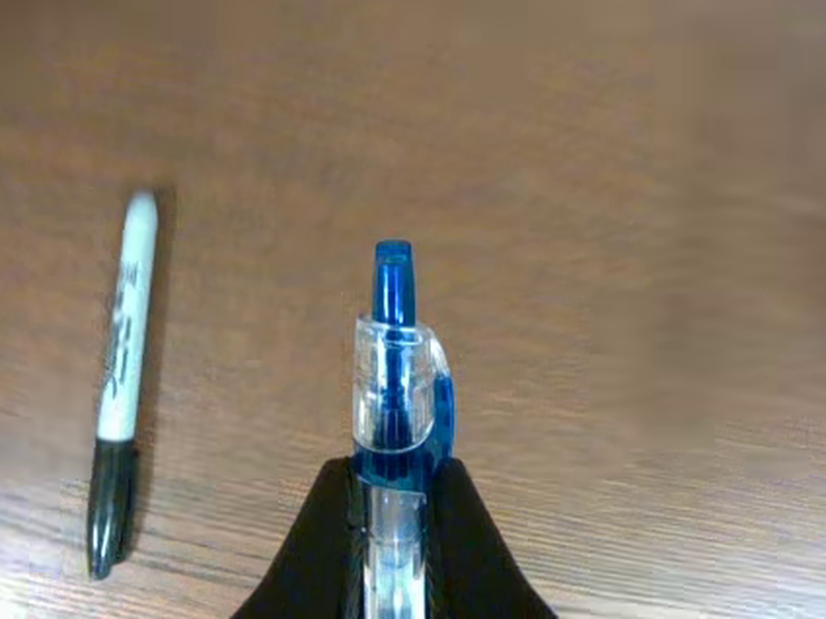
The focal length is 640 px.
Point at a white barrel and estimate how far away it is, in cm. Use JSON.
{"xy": [119, 386], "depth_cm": 22.7}
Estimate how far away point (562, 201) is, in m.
0.24
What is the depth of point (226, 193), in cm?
23.7
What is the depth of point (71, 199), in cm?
23.6
